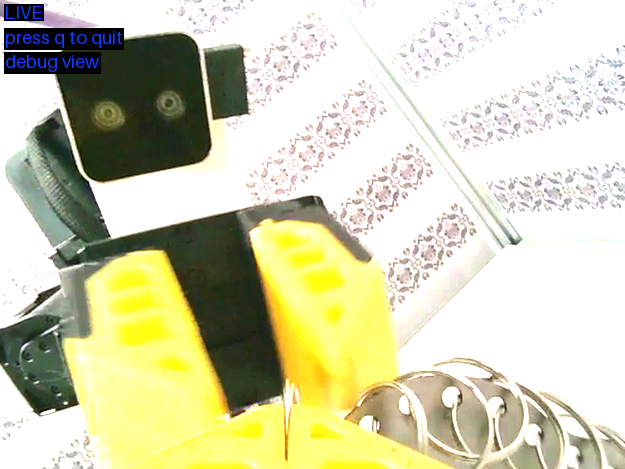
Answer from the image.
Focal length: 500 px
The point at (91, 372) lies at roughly 0.100 m from the camera.
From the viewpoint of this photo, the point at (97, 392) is 0.100 m away.
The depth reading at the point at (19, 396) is 0.261 m.
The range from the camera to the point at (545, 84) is 0.611 m.
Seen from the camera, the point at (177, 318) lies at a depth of 0.112 m.
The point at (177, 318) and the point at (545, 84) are 0.620 m apart.
